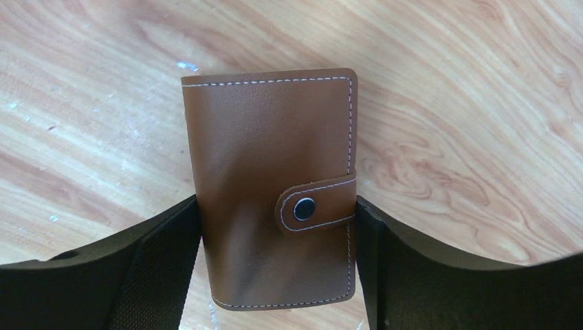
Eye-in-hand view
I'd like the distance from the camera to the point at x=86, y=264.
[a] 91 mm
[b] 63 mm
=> [b]
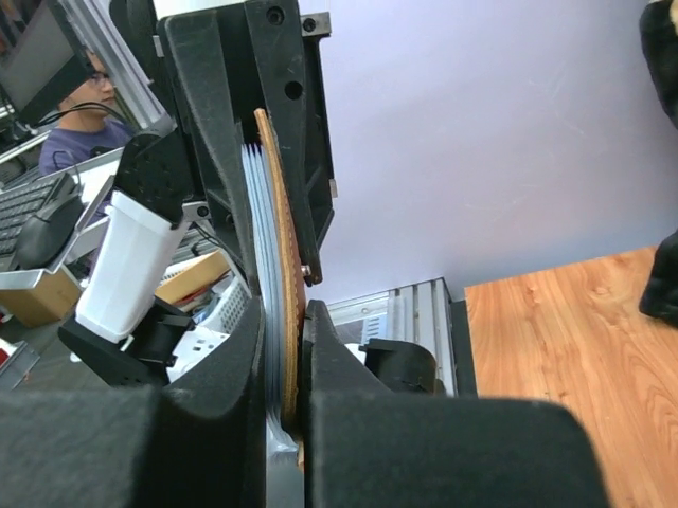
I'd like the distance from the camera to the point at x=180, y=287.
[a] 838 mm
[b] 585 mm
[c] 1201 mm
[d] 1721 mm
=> [a]
